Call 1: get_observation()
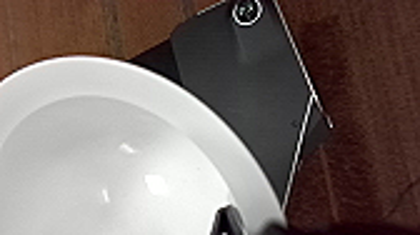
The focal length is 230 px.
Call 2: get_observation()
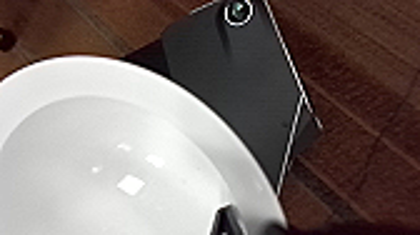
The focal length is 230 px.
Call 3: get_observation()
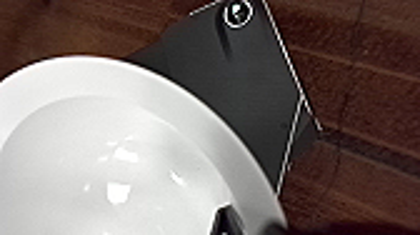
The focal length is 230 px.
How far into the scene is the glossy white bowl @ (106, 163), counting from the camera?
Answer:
Somewhere near 0.162 metres.
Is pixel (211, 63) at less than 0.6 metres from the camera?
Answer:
yes
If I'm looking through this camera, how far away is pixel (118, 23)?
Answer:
It's roughly 0.856 metres from the lens.
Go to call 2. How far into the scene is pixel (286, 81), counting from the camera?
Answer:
0.400 metres, roughly.
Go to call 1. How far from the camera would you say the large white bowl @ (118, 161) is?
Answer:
Roughly 0.150 metres.
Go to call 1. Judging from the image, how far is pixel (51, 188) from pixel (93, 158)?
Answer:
Straight line: 0.031 metres.
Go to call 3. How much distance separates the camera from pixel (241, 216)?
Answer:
0.116 metres from the camera.
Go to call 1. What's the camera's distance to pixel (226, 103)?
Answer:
Depth: 0.430 metres.
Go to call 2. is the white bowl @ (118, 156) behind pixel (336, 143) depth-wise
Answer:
no
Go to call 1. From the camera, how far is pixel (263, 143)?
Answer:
0.373 metres, roughly.
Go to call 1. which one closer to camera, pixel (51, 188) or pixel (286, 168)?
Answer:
Pixel (51, 188) is closer to the camera.
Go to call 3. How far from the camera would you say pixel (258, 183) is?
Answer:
Somewhere near 0.115 metres.
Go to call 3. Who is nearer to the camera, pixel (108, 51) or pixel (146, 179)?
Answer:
Pixel (146, 179) is closest.
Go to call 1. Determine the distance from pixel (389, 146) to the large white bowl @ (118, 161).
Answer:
I get 0.654 metres.
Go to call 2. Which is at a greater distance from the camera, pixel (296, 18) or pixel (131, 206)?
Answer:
I think pixel (296, 18).
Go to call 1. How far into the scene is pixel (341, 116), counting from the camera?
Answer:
I'd say 0.599 metres.
